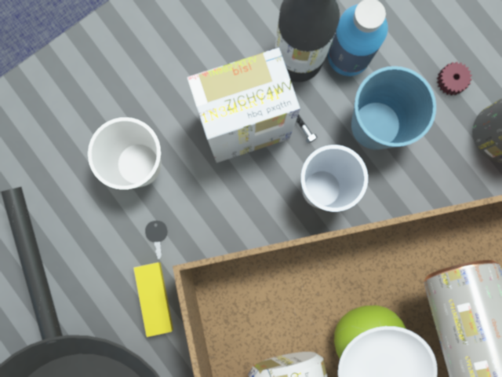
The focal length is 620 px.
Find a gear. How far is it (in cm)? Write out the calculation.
Position in the image: (454, 78)
Endpoints: (439, 89), (468, 67)
Apparent size = √((468 - 439)² + (89 - 67)²) = 36 px
Actual size ≈ 4.2 cm
Distance from the camera = focal length · actual size / apparent size = 620 · 4.2 / 36 = 72.3 cm
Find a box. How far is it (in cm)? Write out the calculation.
Position in the image: (245, 104)
Endpoints: (202, 120), (292, 89)
Apparent size = √((292 - 202)² + (120 - 89)²) = 95 px
Actual size ≈ 9.0 cm
Distance from the camera = focal length · actual size / apparent size = 620 · 9.0 / 95 = 58.7 cm
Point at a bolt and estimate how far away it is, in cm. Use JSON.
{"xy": [306, 129], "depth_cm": 72.7}
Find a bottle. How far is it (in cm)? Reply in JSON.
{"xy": [358, 38], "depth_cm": 63.9}
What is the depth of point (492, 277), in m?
0.575
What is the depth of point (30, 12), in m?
1.490
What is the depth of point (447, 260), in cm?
71.9
